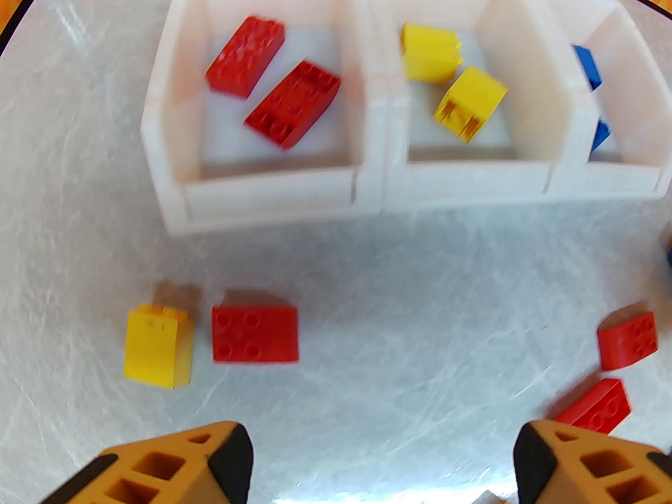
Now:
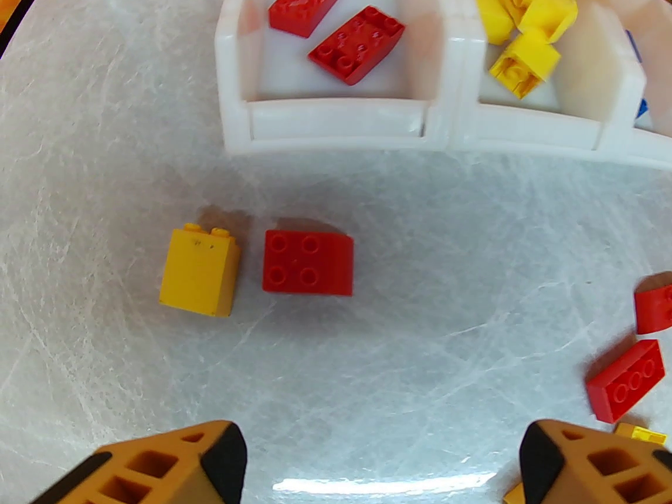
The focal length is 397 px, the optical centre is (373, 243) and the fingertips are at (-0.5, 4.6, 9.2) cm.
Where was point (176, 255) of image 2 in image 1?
[133, 335]
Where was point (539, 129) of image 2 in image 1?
[480, 180]
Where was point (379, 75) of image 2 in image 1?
[319, 133]
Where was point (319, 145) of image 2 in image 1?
[253, 222]
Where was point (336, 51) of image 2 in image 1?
[270, 115]
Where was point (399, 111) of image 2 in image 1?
[327, 181]
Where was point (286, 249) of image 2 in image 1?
[230, 325]
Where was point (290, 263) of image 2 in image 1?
[235, 337]
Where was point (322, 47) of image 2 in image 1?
[257, 112]
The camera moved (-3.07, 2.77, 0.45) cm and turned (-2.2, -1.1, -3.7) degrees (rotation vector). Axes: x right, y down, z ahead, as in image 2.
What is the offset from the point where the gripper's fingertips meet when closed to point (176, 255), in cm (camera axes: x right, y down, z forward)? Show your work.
Same point in image 1: (133, 335)
Lens distortion: too large to triangulate
Estimated depth ~ 17.8 cm
Right of the camera ~ -9.8 cm
Down from the camera ~ 0.6 cm
Offset = (right, down, depth) - fingertips = (-9.8, 0.6, 17.8) - (-0.5, 4.6, 9.2) = (-9.3, -4.0, 8.6) cm
Is that point where the fingertips would close? no
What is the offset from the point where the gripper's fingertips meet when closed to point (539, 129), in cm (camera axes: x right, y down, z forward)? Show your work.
Same point in image 1: (480, 180)
Lens distortion: too large to triangulate
Estimated depth ~ 20.9 cm
Right of the camera ~ 9.7 cm
Down from the camera ~ -6.7 cm
Offset = (right, down, depth) - fingertips = (9.7, -6.7, 20.9) - (-0.5, 4.6, 9.2) = (10.2, -11.3, 11.7) cm
Is that point where the fingertips would close? no
